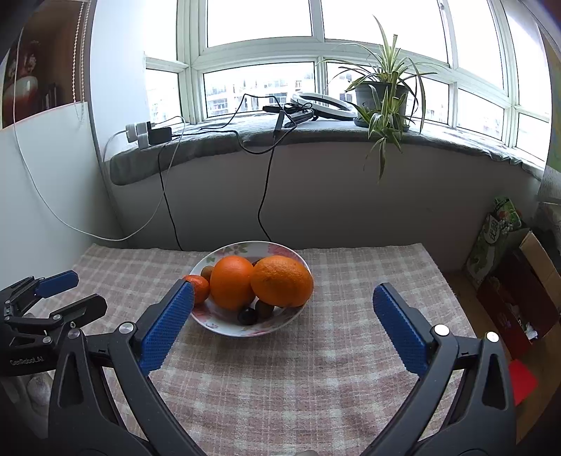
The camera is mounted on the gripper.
Give the depth of the flowered bowl at <223, 324> relative to the camera.
The flowered bowl at <223, 324> sits about 9.3 in away.
How far is the dark plum-like fruit at <247, 315> to the flowered bowl at <223, 324>?
About 1.3 in, straight-line.
which is deeper the dark plum-like fruit at <247, 315> or point <218, 207>
It would be point <218, 207>.
What's the distance to point <158, 76> from the camera position?
It's roughly 28.8 in from the lens.
Please tell me the depth of point <165, 155> as seen from the camera.
That's 17.0 in.
For this image, determine the depth of point <380, 60>.
Somewhere near 16.1 in.
Does point <345, 153> appear closer to the camera than point <218, 259> in this picture?
Nope
